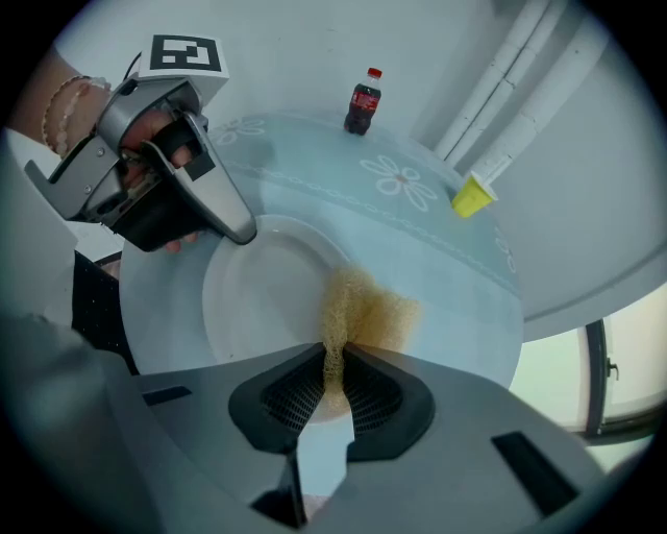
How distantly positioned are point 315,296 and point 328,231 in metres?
0.075

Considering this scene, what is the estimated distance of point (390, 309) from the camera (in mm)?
120

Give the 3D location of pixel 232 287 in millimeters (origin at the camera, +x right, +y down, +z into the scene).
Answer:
(-80, 16, 111)

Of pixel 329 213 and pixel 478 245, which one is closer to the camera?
pixel 329 213

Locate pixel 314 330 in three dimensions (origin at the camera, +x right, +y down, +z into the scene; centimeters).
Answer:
(-1.6, 4.9, 11.7)

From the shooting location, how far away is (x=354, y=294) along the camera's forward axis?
121mm

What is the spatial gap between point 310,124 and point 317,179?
233 millimetres

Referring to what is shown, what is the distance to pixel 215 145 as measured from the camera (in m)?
0.200

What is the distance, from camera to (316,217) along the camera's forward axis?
0.172 m

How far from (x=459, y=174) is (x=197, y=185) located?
643 mm

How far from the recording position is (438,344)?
138 mm

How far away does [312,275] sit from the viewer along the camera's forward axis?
0.442 feet

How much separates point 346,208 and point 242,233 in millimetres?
124

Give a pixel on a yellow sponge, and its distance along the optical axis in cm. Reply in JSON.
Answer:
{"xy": [368, 312], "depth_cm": 11.9}

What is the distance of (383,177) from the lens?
0.801ft

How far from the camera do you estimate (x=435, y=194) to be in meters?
0.270

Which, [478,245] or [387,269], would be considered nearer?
[387,269]

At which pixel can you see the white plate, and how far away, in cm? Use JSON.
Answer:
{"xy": [250, 304], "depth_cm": 11.3}

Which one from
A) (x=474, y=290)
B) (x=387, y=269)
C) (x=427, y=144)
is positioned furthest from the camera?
(x=427, y=144)
